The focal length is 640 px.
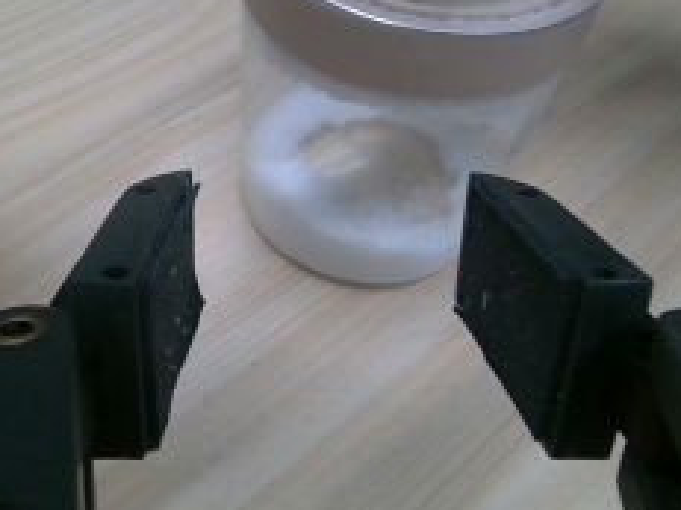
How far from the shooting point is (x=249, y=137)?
0.596 ft

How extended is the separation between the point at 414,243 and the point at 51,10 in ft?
0.580

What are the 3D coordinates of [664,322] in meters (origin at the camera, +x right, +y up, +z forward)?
(0.037, -0.008, 0.078)

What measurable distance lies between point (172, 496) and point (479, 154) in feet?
0.369

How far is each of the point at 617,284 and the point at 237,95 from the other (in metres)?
0.175

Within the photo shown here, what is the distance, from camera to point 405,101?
140 mm

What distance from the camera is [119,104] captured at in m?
0.218

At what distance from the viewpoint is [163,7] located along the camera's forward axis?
0.250 meters

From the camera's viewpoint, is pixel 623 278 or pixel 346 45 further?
pixel 346 45

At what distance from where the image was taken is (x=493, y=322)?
10.2 cm

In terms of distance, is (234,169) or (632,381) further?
(234,169)

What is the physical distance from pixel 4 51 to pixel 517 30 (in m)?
0.193

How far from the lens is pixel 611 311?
0.267 feet

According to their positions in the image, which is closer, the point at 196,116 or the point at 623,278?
the point at 623,278

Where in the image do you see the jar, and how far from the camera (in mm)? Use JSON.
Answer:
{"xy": [420, 33], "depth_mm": 126}

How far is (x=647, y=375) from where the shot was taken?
0.258ft

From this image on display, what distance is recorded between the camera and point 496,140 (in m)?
0.156

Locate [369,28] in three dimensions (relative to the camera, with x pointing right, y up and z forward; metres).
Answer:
(0.006, 0.045, 0.126)
